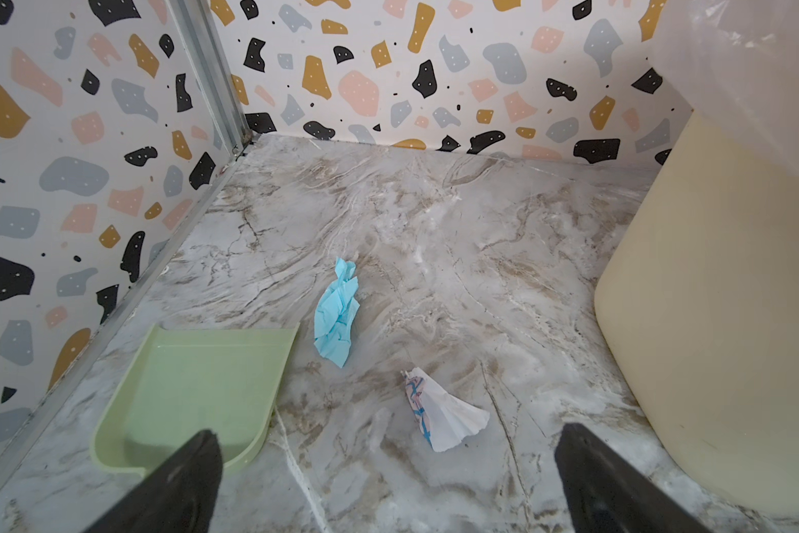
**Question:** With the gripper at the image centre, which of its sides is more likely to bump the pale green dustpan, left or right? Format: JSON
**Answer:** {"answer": "left"}

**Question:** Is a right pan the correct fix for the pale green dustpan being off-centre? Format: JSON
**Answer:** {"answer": "no"}

